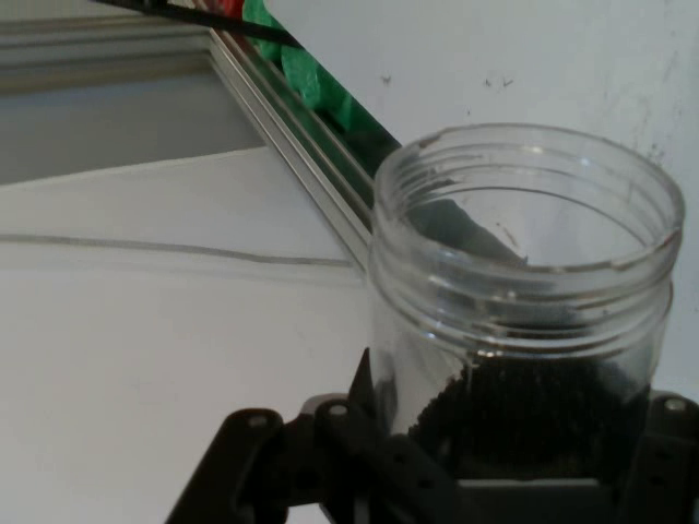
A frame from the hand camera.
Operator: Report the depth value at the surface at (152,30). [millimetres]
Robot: Close to 1020 mm.
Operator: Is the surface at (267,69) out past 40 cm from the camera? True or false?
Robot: True.
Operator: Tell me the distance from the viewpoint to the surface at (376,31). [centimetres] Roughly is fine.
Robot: About 54 cm.
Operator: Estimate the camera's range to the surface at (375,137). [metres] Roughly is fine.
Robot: I'd say 0.88 m.
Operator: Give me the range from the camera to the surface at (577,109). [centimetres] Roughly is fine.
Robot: The camera is 37 cm from the surface at (577,109).
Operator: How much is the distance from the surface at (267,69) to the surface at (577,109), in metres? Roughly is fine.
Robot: They're about 0.65 m apart.
